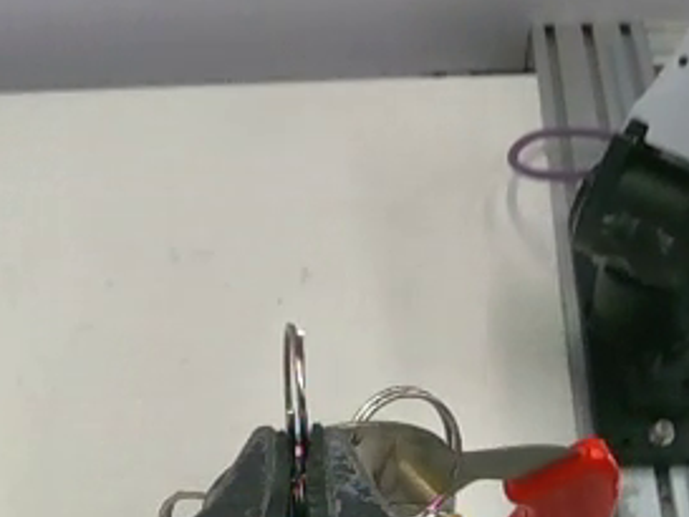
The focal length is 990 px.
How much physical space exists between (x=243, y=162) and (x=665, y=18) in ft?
1.169

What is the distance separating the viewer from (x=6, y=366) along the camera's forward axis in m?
0.630

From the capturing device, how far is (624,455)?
55.4 cm

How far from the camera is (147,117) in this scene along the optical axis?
30.86 inches

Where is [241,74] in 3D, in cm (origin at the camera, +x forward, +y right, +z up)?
(86.2, -9.0, 15.8)

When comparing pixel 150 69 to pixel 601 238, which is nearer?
pixel 601 238

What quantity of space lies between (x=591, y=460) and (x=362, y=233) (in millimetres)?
511

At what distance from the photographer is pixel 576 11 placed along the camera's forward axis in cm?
80.8

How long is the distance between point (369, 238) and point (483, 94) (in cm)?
16.9

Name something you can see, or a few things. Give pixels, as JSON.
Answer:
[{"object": "keyring", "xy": [294, 374]}]

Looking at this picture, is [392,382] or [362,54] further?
[362,54]

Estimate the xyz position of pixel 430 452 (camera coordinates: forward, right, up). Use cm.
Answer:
(16.4, 1.4, -3.3)

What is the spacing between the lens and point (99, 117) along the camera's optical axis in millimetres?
788

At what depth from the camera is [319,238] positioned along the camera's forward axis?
0.685 m

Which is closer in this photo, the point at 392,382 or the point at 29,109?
the point at 392,382

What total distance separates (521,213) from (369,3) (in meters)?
0.231

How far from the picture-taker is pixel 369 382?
0.604m

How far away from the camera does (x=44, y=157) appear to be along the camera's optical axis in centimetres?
76.1
